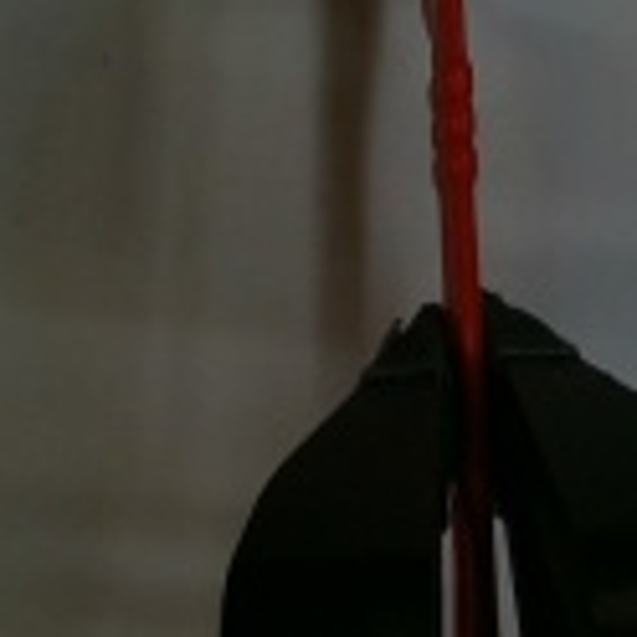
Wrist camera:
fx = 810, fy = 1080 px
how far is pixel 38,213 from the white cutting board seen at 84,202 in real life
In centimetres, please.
1.0 centimetres
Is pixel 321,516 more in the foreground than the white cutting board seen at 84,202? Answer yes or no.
Yes
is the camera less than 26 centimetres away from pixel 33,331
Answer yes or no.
Yes
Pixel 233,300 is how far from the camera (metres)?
The camera is 0.187 metres from pixel 233,300.
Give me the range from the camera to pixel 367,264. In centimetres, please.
18.3 centimetres or so.
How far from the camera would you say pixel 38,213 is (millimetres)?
Roughly 188 millimetres.
